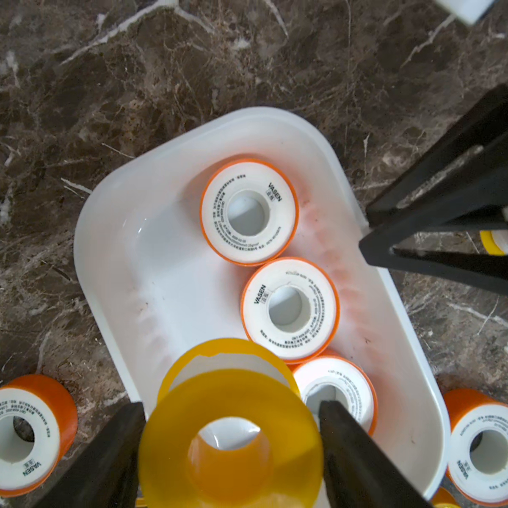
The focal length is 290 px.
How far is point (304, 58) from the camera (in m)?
0.234
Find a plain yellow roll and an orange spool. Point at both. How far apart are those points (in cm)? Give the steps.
Plain yellow roll: at (271, 473), depth ≈ 9.0 cm
Orange spool: at (8, 464), depth ≈ 20.1 cm
Gap in the image plane ≈ 18.5 cm
Depth gap = 20.1 − 9.0 = 11.1 cm
Straight-line distance = √(gap in the image plane² + depth gap²) = √(18.5² + 11.1²) = 21.6 cm
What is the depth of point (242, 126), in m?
0.170
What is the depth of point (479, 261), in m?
0.130
